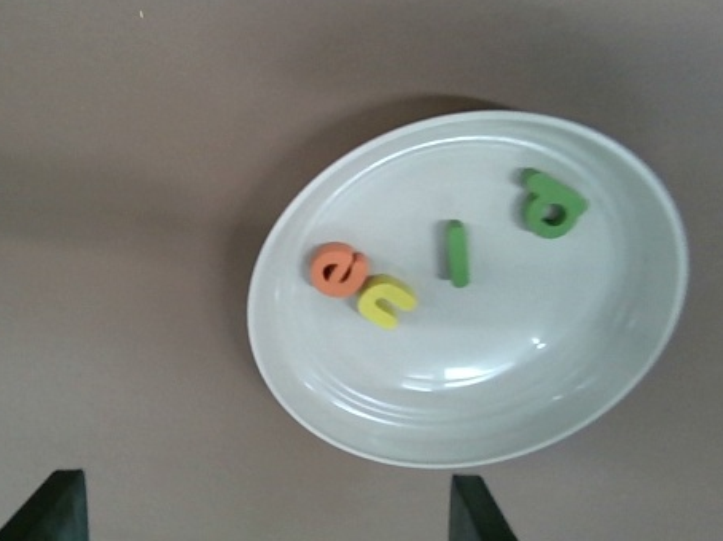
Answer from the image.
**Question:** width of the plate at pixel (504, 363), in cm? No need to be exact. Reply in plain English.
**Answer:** Width-wise, the plate at pixel (504, 363) comes in at 19 centimetres.

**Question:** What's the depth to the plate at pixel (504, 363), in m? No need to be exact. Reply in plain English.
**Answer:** Measured from the camera, the plate at pixel (504, 363) is 0.33 metres away.

